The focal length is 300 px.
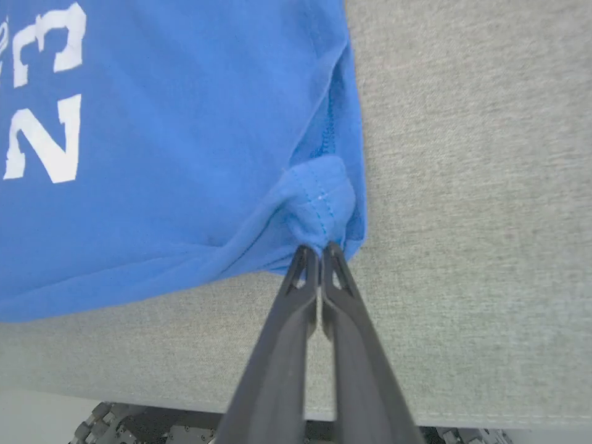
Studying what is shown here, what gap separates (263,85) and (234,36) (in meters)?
0.031

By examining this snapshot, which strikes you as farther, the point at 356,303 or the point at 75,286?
the point at 75,286

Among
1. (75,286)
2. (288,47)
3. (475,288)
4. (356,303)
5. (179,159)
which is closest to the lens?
(356,303)

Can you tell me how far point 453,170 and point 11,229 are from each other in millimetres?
292

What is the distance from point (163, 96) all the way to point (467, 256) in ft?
0.562

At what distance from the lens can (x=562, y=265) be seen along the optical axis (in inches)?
4.18

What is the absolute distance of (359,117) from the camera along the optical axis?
0.127m

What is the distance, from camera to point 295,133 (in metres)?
0.136

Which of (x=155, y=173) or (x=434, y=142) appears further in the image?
(x=155, y=173)

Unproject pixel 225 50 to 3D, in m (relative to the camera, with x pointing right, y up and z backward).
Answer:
(-0.035, 0.086, -0.152)

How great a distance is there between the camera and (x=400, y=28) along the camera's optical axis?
125mm

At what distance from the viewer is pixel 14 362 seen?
247 mm

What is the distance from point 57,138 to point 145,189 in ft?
0.291

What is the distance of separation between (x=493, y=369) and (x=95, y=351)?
0.231m

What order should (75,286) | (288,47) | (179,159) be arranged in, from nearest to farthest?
(288,47) < (179,159) < (75,286)

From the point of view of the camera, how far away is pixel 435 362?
0.403 ft

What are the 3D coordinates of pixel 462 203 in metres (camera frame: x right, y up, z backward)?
(0.066, 0.007, -0.117)

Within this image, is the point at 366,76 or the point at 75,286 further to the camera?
the point at 75,286

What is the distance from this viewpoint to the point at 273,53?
0.468ft

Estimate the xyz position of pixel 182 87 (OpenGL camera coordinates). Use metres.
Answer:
(-0.061, 0.072, -0.164)

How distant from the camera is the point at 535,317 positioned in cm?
10.9

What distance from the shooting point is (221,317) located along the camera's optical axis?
165mm

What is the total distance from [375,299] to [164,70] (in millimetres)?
163
